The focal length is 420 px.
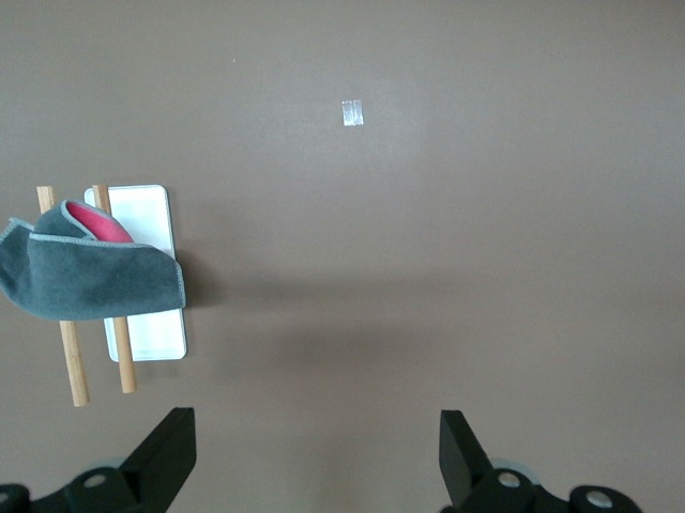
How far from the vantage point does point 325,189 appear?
0.541 meters

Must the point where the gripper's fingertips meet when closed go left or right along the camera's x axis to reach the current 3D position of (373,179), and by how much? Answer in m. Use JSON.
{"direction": "right", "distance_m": 0.045}

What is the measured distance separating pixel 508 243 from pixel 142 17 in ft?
1.794

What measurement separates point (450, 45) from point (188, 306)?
18.92 inches

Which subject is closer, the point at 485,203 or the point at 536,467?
the point at 485,203

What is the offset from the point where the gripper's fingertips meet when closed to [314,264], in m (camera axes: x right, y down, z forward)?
(-0.032, -0.058, 0.393)

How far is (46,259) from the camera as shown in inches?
16.27

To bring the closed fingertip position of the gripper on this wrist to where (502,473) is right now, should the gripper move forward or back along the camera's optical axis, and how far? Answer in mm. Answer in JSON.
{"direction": "back", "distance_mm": 56}

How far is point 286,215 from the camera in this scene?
1.793 feet

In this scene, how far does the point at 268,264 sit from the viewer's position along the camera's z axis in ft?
1.827

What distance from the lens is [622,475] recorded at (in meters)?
0.606

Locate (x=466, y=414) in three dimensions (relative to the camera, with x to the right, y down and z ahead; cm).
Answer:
(17.2, 21.9, 59.1)

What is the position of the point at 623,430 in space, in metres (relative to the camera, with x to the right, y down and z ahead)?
(0.402, 0.245, 0.595)

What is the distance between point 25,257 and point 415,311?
46.9 centimetres

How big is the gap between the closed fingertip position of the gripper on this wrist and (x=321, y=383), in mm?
435

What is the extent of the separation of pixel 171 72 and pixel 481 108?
394 mm

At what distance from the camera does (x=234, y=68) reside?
0.518m

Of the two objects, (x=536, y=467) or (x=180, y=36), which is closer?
(x=180, y=36)

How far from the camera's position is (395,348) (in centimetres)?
57.6

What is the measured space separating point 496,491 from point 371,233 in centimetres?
46.0

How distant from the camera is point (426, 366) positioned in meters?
0.580

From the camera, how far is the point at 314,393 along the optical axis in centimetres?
58.6

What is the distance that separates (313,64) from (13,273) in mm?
421

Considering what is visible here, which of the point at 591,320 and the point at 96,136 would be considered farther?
the point at 591,320

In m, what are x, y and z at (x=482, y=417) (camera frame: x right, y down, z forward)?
(0.195, 0.224, 0.592)
